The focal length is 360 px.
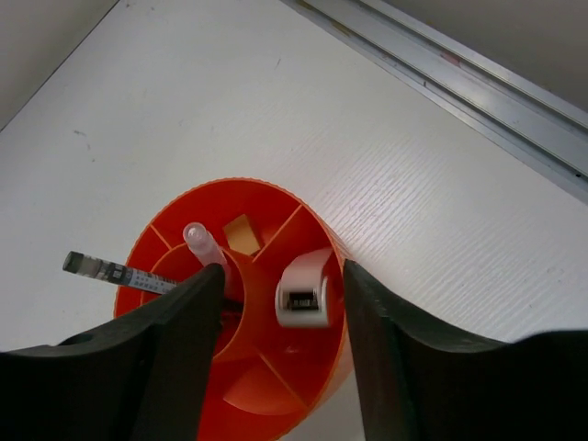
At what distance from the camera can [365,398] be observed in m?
0.11

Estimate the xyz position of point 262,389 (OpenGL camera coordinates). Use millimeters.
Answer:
(-23, -112, -245)

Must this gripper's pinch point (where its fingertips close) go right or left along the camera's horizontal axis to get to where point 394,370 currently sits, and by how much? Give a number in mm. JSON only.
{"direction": "right", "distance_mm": 25}

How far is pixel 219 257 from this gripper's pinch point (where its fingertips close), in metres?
0.04

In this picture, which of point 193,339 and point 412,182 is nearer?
point 193,339

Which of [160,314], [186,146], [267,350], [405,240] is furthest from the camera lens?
[186,146]

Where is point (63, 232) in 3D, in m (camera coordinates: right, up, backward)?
(-0.252, -0.011, -0.391)

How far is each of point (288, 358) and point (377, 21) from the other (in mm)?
317

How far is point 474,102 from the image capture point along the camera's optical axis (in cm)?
29.5

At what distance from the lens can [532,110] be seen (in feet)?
0.92

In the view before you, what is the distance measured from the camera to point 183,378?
97 mm

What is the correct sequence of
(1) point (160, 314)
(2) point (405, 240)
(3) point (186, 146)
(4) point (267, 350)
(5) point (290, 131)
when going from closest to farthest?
(1) point (160, 314), (4) point (267, 350), (2) point (405, 240), (5) point (290, 131), (3) point (186, 146)

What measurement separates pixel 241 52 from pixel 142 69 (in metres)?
0.13

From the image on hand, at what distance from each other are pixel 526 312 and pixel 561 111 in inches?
6.26

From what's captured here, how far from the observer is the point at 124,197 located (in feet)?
1.23

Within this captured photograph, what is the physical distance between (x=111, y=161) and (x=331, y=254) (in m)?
0.30

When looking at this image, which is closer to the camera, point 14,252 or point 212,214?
point 212,214

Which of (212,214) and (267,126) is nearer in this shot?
(212,214)

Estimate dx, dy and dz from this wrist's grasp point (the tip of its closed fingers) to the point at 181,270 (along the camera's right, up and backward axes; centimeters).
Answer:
(-5.8, -0.7, -5.2)

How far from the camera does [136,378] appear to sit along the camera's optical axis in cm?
7.0

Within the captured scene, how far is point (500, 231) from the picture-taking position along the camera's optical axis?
0.25 meters

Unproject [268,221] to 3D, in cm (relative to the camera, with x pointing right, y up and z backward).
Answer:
(-2.0, 0.1, -27.6)

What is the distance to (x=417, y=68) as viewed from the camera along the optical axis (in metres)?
0.32

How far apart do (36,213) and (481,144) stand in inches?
18.27

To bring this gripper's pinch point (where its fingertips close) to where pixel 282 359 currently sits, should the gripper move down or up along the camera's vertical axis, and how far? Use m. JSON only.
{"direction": "down", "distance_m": 0.058}

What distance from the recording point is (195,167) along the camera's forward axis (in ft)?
1.16

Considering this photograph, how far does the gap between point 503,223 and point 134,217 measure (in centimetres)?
32.6
